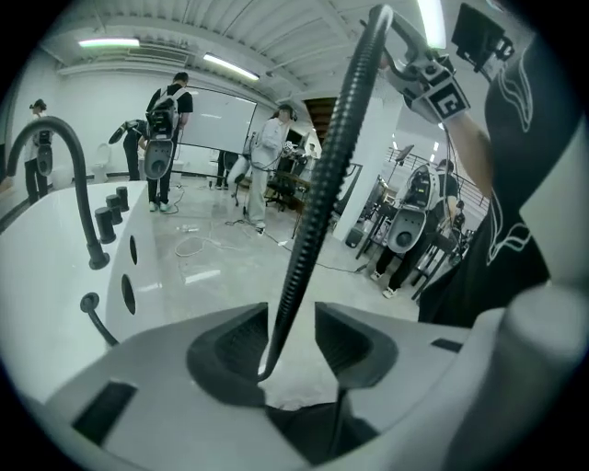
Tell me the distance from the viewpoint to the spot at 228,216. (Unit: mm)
Estimated at 1736 millimeters.

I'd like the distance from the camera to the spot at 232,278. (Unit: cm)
That's 92.6 centimeters.

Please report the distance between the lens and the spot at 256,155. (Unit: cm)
145.4 centimeters.

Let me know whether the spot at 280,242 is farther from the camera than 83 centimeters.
yes

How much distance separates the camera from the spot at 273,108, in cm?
Looks like 312.3 centimeters.

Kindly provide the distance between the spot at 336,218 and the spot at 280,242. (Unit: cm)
I get 130.9 centimeters.

